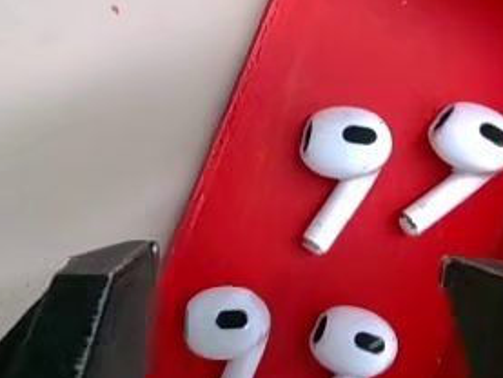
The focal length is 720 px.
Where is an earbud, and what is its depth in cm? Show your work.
Location: (344, 139)
Edge pixels: (345, 108), (345, 224)
Span in pixels = 224 − 108 = 116 px
Actual span ≈ 2.5 cm
Distance from the camera = focal length × actual span ÷ span in pixels = 720 × 2.5 ÷ 116 = 15.5 cm
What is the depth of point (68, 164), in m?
0.15
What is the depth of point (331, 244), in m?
0.16
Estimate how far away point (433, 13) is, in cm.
15.4
